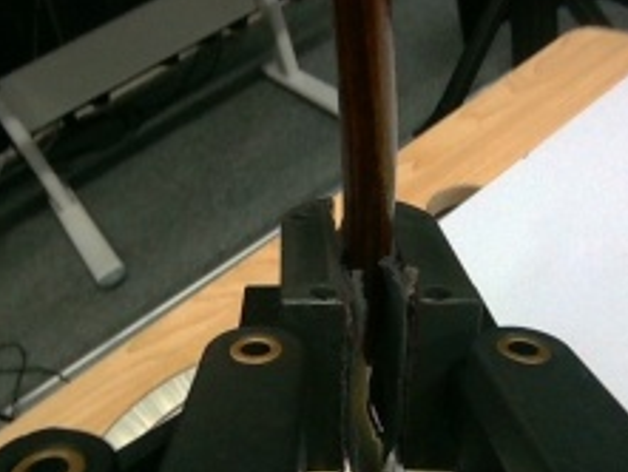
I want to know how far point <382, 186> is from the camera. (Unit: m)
approximately 0.086 meters
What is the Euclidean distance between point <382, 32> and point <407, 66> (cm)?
approximately 178.5 centimeters
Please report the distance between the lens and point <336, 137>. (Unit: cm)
approximately 161.3 centimeters
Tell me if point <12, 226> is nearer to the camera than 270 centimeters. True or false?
true
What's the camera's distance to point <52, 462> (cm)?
approximately 5.9 centimeters
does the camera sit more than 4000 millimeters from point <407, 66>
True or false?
false
